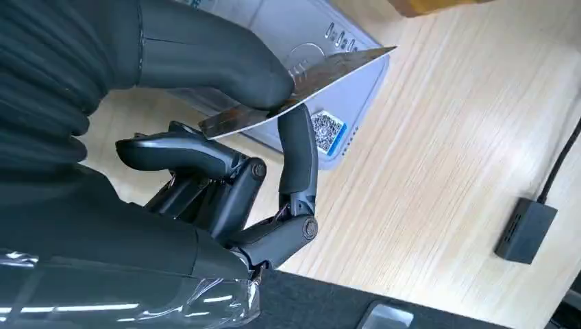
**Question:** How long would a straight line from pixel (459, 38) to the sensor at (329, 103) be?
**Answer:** ~137 millimeters

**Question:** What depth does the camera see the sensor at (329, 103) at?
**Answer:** 182 millimeters from the camera.

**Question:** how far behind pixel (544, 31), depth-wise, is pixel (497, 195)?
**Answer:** The gap is 43 millimeters.

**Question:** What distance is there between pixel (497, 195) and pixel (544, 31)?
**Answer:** About 157 millimeters apart.

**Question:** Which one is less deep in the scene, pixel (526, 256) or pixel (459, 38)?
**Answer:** Pixel (459, 38) sits closer.

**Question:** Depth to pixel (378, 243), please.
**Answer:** About 264 millimeters from the camera.

